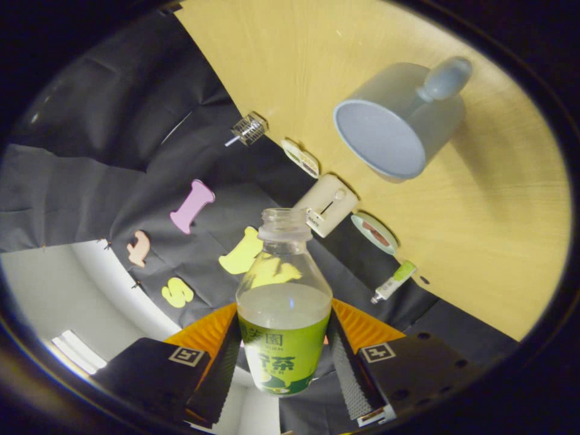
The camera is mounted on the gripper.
Q1. Calculate the distance from the green-capped tube at (x=393, y=281) to the cream box at (x=330, y=204).
A1. 369 millimetres

Q2. How far does the cream box at (x=330, y=204) lie from the point of view of this shot?
A2. 515 millimetres

Q3. From where this photo was taken, how far away is the green-capped tube at (x=393, y=281)?
A3. 545 millimetres

